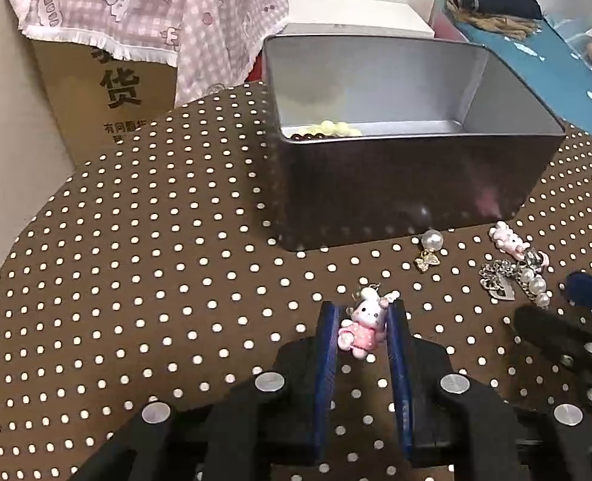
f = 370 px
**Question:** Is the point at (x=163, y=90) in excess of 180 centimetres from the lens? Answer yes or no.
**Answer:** No.

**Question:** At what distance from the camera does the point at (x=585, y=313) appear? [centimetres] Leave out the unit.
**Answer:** 15.9

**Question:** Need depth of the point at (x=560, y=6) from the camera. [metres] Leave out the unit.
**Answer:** 1.147

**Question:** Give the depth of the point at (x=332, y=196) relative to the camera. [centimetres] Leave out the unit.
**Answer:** 15.4

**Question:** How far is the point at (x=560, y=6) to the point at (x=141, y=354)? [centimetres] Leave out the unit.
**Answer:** 196.7

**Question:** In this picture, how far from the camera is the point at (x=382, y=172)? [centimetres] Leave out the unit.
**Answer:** 14.6

